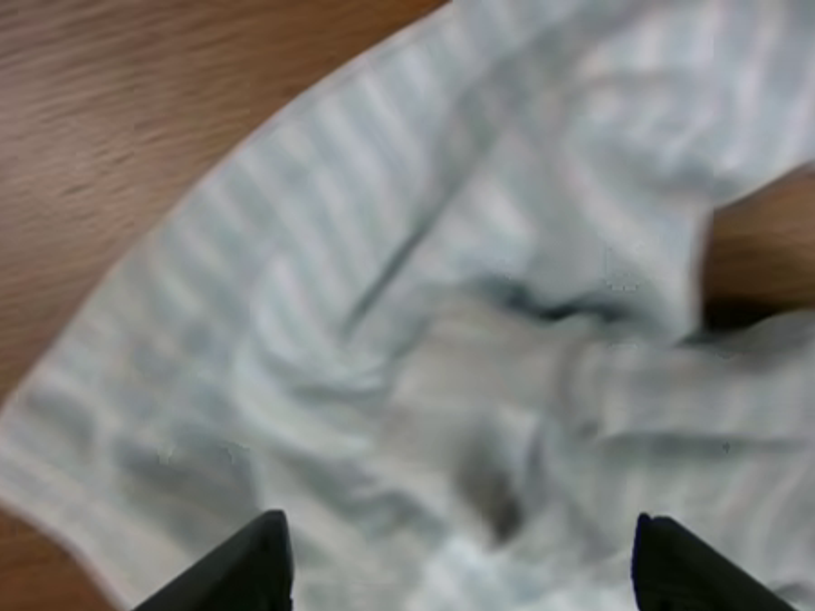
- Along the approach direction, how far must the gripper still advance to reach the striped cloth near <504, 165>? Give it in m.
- 0.058 m
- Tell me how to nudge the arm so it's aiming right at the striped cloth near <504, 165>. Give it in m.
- 0.006 m right, 0.049 m up
